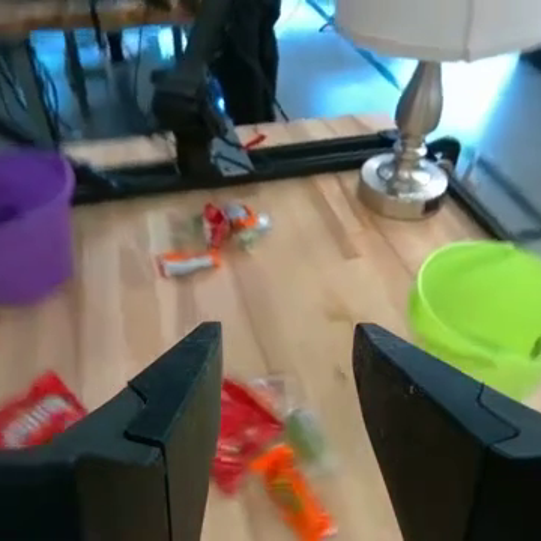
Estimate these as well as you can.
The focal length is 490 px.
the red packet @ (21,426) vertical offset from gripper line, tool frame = 238 millimeters down
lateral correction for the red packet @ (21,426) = 225 millimeters left
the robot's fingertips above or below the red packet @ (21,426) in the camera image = above
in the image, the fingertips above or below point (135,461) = above
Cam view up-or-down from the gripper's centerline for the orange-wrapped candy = down
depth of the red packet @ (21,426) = 446 millimeters
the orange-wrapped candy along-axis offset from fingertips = 201 millimeters
